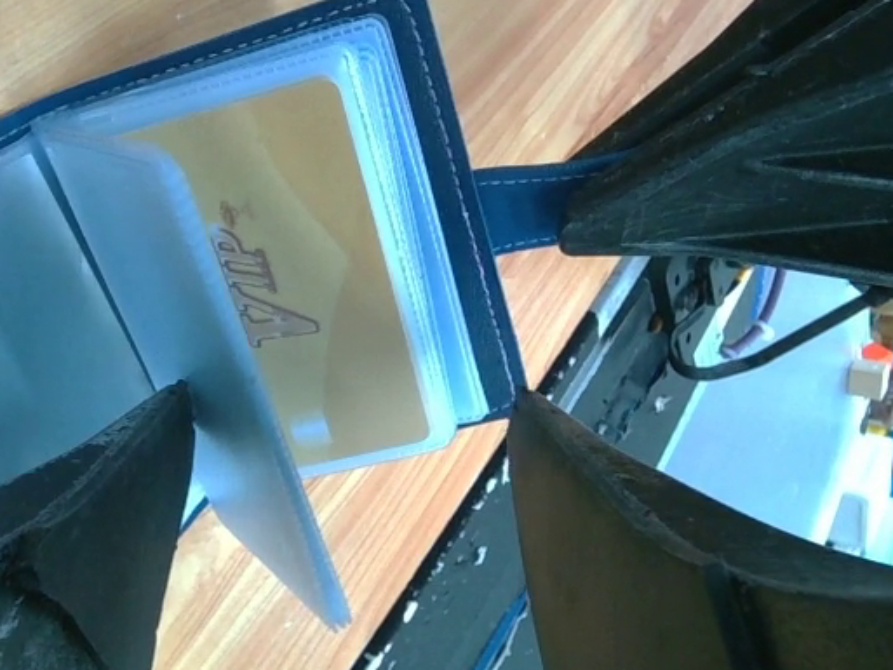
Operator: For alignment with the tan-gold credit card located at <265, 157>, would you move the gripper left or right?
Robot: Easy: left.
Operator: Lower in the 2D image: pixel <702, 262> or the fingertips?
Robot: The fingertips are lower in the 2D image.
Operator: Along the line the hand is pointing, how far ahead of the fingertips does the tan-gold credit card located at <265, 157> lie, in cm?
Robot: Something like 3.0 centimeters.
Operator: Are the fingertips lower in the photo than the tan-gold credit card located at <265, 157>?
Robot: Yes.
